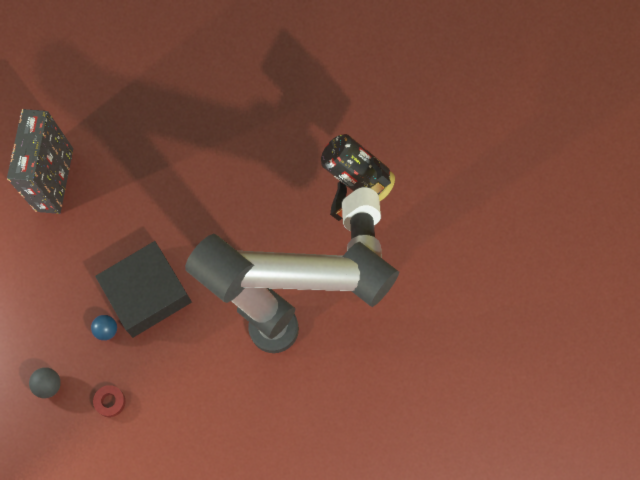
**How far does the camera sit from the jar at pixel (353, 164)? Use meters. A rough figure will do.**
about 2.2 m

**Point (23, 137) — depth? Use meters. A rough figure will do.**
about 2.5 m

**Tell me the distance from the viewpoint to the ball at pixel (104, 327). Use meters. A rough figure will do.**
about 2.5 m

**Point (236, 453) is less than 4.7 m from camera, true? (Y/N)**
Y

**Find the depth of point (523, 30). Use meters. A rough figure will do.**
about 2.7 m

